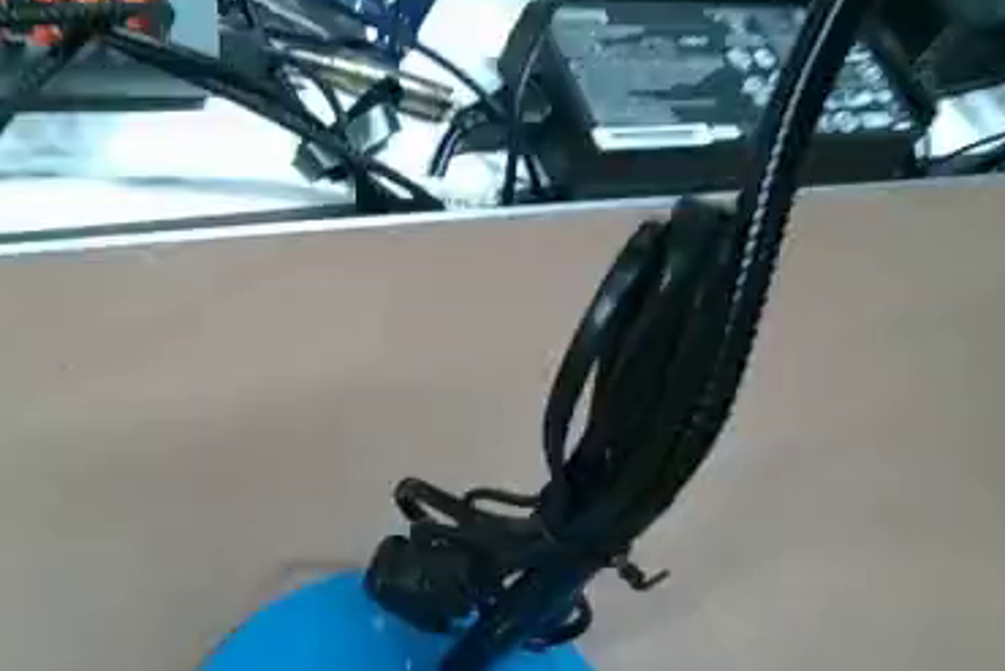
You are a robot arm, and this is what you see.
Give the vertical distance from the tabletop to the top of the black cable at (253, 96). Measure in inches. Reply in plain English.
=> It reaches 2.1 inches.
